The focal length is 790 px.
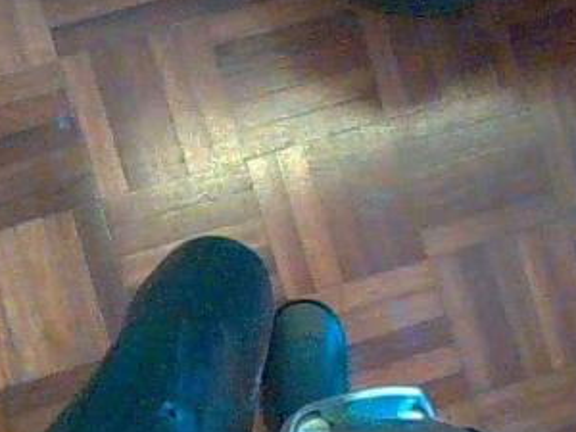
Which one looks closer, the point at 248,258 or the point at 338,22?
the point at 248,258

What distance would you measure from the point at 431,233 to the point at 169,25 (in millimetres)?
276

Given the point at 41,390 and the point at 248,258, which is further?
the point at 41,390

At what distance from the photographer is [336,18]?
25.95 inches

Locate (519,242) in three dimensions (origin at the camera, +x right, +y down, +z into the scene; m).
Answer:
(0.196, 0.024, 0.643)

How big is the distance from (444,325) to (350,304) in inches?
3.19

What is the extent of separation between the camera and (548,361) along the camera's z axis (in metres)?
0.636

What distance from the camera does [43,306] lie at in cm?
65.4

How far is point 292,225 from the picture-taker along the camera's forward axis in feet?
2.132

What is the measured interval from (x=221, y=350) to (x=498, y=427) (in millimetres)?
608

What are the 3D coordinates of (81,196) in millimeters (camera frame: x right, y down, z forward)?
(-165, -14, 658)

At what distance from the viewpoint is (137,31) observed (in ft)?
2.181

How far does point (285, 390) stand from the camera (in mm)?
606

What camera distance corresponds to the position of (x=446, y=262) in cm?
64.4

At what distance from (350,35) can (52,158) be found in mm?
263

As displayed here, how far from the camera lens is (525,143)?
0.648 m

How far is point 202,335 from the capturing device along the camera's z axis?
78 mm

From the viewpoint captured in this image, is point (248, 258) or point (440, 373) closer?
point (248, 258)

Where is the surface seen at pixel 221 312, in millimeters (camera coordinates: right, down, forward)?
(-7, 11, 85)

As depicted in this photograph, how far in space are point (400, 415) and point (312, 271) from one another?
1.021 ft

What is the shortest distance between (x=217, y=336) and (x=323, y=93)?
23.17 inches
